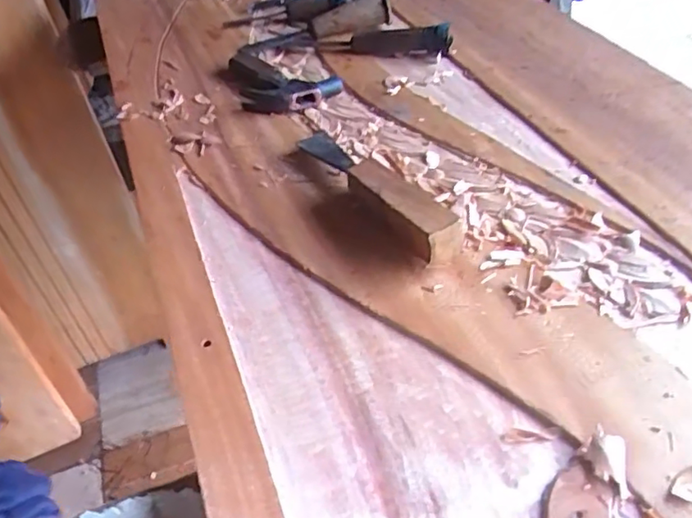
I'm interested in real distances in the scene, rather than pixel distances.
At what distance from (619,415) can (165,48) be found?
0.696 m

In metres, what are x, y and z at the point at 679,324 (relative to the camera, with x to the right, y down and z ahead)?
(0.241, 0.047, 0.420)

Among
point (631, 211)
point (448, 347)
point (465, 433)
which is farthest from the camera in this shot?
point (631, 211)

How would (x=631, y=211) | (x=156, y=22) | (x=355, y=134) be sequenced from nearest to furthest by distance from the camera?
(x=631, y=211), (x=355, y=134), (x=156, y=22)

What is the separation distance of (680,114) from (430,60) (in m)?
0.288

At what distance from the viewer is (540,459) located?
364 mm

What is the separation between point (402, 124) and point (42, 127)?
0.852 m

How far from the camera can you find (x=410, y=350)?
0.431 metres

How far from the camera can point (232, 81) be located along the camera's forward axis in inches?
27.76

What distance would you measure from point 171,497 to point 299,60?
55.7 cm

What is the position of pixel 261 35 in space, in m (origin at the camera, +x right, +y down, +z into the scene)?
(-0.117, -0.311, 0.808)

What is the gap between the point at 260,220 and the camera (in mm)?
537

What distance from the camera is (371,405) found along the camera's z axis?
399mm

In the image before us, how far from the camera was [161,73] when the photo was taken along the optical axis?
0.742 m

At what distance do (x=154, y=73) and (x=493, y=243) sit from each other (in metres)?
0.501

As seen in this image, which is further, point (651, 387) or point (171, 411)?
point (171, 411)

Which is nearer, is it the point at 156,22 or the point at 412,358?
the point at 412,358

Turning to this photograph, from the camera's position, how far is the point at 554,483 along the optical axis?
1.147 feet

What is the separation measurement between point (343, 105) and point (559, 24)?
348mm

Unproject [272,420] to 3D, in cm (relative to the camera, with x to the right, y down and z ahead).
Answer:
(-5.0, 11.0, 39.5)

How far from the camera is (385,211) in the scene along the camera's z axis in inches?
19.26

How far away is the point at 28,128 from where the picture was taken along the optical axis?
1148mm

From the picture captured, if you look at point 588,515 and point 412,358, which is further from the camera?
point 412,358
